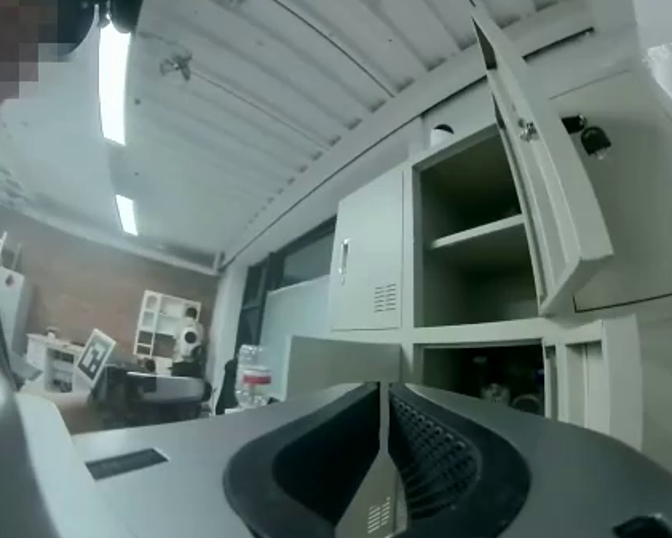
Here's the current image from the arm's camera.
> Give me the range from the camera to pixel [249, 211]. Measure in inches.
121.9 inches
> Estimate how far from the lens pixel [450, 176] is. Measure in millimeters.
586 millimeters
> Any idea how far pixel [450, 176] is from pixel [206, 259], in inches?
194.3 inches
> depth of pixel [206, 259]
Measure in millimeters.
4616 millimeters
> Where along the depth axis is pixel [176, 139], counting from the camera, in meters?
1.924 meters
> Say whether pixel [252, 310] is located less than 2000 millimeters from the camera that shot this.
no
